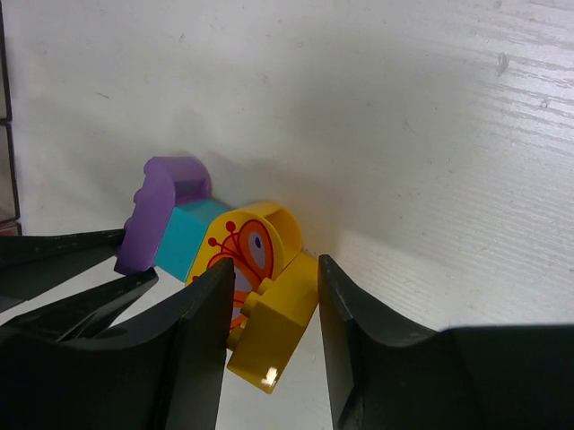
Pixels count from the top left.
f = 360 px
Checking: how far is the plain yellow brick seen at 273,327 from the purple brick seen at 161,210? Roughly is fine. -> 8 cm
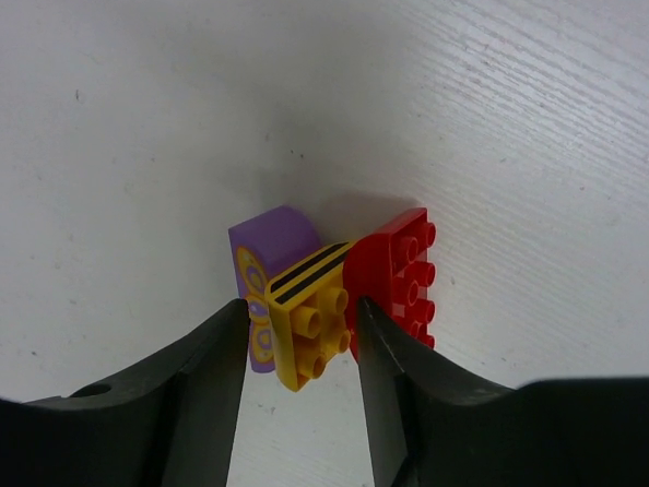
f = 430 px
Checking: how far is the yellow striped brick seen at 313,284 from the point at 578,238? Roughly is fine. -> 11 cm
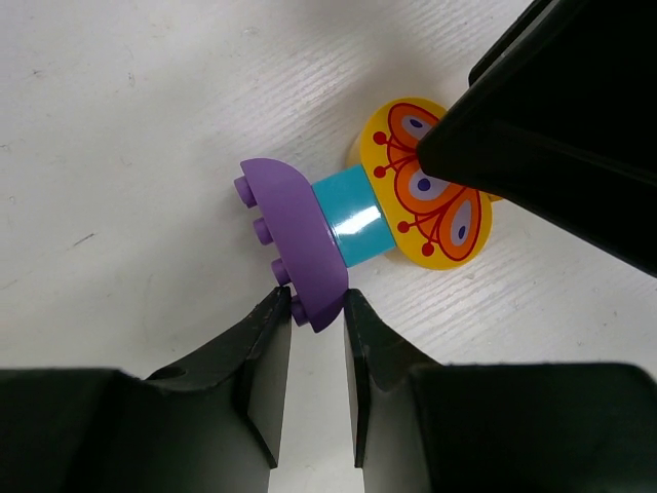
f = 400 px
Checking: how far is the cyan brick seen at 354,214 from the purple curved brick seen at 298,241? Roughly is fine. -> 2 cm
